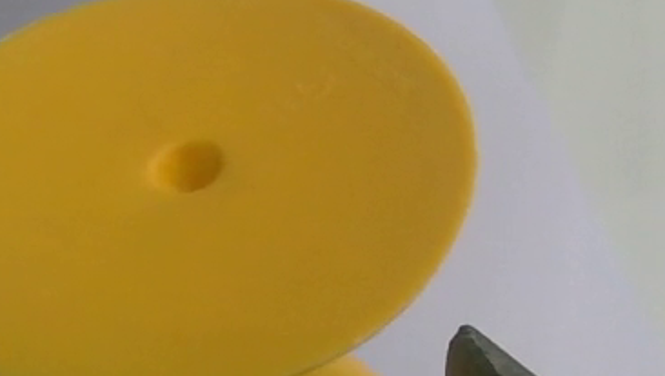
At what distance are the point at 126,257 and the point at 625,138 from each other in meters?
0.812

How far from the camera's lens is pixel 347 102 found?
10.4cm

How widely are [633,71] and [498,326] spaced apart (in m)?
0.347

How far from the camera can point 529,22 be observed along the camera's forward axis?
83.1cm

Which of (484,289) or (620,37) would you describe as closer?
(484,289)

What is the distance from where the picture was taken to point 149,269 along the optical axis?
0.089 meters

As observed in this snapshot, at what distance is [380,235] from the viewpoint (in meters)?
0.090

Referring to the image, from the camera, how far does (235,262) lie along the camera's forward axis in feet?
0.293

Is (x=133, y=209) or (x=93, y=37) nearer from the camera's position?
(x=133, y=209)

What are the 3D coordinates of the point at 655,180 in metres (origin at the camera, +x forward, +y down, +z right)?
(0.828, -0.007, 0.340)

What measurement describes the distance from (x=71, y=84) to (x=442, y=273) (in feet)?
1.911

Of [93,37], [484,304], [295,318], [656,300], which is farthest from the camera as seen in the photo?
[656,300]

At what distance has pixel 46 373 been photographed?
8.1 centimetres

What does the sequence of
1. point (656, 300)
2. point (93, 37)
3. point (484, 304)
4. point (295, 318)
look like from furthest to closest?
point (656, 300) > point (484, 304) > point (93, 37) > point (295, 318)

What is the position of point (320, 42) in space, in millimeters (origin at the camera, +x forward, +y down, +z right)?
(113, -20, -2)

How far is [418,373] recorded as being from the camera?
65.1 centimetres

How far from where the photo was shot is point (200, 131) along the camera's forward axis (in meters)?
0.104

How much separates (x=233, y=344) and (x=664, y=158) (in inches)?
32.92

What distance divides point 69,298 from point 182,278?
0.013 metres

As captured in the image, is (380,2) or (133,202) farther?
(380,2)

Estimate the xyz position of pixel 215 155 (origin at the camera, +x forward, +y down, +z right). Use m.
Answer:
(0.103, -0.004, -0.015)

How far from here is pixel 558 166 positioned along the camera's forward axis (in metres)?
0.711

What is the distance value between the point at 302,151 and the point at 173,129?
0.018 meters
